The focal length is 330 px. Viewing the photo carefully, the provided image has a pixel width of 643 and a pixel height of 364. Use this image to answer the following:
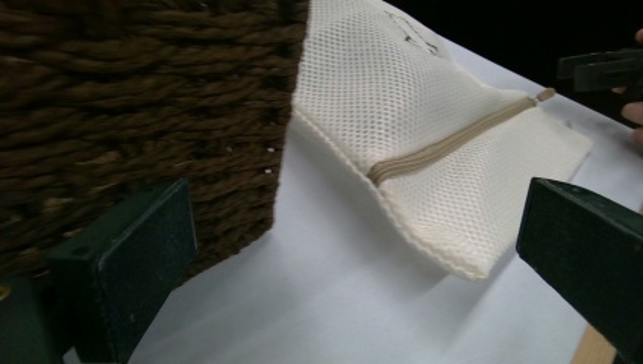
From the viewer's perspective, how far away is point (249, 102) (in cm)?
10.9

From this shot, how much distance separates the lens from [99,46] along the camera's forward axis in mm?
69

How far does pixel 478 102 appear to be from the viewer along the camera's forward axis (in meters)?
0.284

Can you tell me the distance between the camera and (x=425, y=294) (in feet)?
0.555

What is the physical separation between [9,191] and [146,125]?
0.107 ft

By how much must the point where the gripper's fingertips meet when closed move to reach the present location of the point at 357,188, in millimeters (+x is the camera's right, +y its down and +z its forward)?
(13, 2, 104)

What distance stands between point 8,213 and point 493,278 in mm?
209

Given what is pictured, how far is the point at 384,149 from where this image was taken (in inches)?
8.72

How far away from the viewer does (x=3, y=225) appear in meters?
0.078

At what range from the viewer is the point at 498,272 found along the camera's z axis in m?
0.190

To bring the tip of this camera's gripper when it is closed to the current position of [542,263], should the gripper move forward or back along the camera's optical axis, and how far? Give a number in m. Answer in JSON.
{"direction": "back", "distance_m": 0.033}

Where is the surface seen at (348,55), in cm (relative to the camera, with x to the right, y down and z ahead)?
(2.0, -9.5, 24.7)

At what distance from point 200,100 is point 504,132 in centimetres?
27.6

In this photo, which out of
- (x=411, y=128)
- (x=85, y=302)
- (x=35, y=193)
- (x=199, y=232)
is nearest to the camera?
(x=85, y=302)

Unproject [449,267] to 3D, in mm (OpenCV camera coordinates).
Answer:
(68, 45, 175)

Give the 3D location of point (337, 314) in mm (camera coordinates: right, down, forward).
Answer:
(7, 61, 152)

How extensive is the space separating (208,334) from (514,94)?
0.337 metres

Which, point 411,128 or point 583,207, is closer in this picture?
point 583,207

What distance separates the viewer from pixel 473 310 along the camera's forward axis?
169 millimetres

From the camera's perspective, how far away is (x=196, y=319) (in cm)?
13.8

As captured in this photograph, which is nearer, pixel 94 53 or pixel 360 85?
pixel 94 53

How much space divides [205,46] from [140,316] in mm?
66

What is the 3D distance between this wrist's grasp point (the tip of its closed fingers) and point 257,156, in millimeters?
41

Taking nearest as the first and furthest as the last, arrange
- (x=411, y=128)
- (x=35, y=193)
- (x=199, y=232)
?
(x=35, y=193) < (x=199, y=232) < (x=411, y=128)

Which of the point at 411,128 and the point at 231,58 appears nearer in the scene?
the point at 231,58

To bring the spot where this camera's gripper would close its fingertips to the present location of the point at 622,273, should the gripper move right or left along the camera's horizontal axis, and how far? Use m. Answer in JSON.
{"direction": "right", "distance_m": 0.045}

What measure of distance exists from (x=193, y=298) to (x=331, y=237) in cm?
7.6
